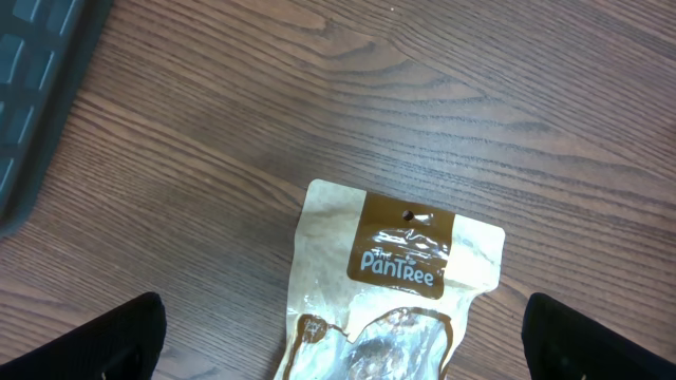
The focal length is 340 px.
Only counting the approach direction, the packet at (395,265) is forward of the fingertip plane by 12.5 cm.
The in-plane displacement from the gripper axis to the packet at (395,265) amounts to 4.1 cm right and 8.3 cm down.
